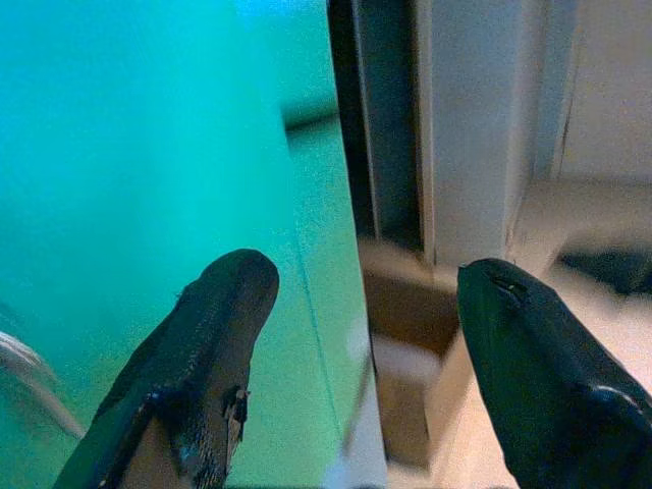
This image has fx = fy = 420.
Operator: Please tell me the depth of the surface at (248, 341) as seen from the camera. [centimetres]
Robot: Approx. 8.2 centimetres.
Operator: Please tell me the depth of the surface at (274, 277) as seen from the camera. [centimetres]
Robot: Approx. 10.5 centimetres.
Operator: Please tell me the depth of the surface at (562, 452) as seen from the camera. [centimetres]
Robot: Approx. 6.2 centimetres.
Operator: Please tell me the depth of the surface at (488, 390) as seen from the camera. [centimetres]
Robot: Approx. 8.3 centimetres.
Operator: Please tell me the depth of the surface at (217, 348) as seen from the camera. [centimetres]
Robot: Approx. 6.5 centimetres.
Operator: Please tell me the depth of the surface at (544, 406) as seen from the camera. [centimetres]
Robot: Approx. 6.4 centimetres.
